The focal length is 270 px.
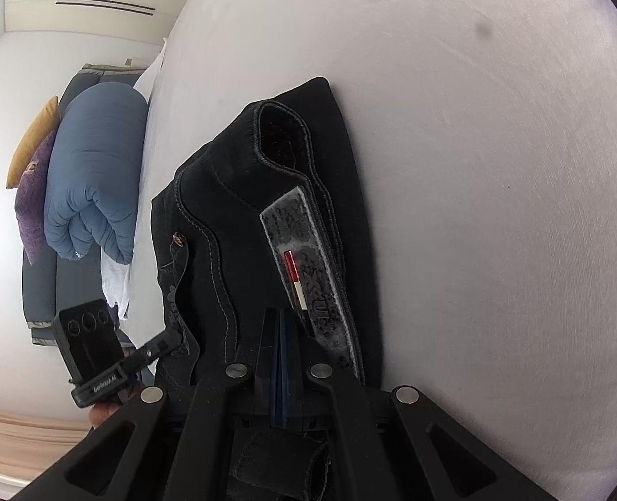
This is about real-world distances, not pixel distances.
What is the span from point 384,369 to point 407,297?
0.034 m

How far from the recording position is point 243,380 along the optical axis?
0.081 metres

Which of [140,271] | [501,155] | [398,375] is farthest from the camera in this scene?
[140,271]

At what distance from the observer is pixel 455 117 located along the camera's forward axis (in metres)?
0.088

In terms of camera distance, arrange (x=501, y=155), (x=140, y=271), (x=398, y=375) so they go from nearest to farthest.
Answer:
(x=501, y=155) → (x=398, y=375) → (x=140, y=271)

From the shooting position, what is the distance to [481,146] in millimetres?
81

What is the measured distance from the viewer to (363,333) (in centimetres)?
11.9

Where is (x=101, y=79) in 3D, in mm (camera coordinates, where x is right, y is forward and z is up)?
(-1808, 1575, 1562)

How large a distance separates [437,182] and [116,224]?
91.4cm

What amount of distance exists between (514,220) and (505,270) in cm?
1.7

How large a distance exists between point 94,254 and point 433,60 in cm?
174.3

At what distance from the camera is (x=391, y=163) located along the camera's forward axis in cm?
11.3

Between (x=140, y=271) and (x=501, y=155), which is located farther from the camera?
(x=140, y=271)

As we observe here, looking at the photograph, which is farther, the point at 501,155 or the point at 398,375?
the point at 398,375

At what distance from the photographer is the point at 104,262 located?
1.036m

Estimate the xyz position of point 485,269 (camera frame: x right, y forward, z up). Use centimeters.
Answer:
(6.3, 8.3, -0.7)

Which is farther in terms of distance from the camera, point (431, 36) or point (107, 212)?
point (107, 212)

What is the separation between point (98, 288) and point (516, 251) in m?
1.759

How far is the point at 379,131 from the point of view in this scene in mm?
117

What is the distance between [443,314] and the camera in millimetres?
95

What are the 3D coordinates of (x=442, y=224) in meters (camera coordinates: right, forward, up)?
(0.051, 0.096, 0.010)

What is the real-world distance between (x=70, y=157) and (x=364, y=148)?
101.0 centimetres

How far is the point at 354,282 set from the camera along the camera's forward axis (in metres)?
0.123
